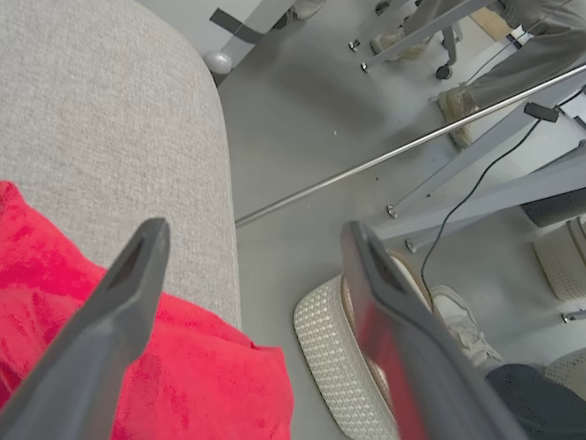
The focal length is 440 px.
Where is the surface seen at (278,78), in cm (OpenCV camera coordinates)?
(-3.9, -38.8, 117.8)

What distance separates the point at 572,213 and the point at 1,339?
2.125 m

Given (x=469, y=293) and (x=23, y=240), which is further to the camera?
(x=469, y=293)

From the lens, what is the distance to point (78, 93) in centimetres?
23.8

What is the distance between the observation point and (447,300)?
38.41 inches

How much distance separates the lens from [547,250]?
5.903 feet

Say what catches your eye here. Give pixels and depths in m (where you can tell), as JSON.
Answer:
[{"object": "white woven basket", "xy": [339, 371], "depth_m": 0.831}, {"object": "garment", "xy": [207, 407]}]

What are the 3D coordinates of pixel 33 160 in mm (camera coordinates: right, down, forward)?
(-130, -30, 202)

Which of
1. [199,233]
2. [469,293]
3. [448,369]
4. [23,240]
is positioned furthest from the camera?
[469,293]

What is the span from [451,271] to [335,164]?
50.2 centimetres

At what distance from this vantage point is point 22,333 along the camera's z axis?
0.129 meters

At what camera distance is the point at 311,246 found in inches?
40.04

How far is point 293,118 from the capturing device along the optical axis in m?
1.152

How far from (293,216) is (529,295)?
3.476 feet

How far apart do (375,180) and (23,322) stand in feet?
3.919

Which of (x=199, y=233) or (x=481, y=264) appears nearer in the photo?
(x=199, y=233)

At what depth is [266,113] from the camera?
3.573 feet

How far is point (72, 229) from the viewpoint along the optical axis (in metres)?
0.205
